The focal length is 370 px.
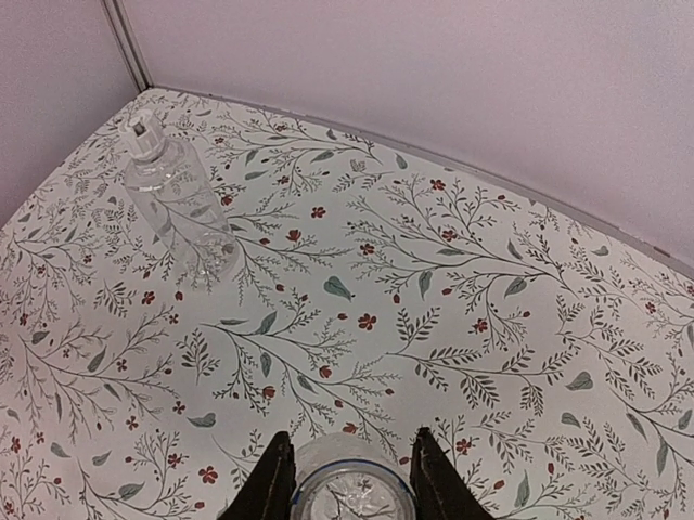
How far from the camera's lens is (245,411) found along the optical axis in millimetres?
295

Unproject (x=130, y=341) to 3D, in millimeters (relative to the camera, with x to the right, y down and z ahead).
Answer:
(-227, 87, 333)

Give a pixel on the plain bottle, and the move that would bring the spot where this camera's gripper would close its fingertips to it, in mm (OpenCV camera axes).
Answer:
(174,200), offset (-143, -99, 183)

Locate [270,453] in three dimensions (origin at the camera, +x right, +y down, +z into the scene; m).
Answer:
(-0.019, 0.047, 0.080)

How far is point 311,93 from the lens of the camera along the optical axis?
0.50 m

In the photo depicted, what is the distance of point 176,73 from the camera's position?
0.59 meters

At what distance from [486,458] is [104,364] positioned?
14.90 inches

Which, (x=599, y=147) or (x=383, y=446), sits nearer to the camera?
(x=383, y=446)

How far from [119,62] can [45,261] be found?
1.478 feet

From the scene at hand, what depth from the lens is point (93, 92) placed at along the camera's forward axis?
1.846 feet

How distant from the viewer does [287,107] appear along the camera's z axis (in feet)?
1.79

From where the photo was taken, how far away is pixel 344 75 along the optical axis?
450mm

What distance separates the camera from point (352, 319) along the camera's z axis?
342 mm

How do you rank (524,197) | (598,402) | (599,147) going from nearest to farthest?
(598,402) < (599,147) < (524,197)

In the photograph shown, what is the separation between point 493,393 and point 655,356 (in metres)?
0.20

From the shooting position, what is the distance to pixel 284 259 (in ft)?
1.25

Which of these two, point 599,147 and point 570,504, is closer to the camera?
point 570,504

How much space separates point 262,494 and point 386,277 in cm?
30.7
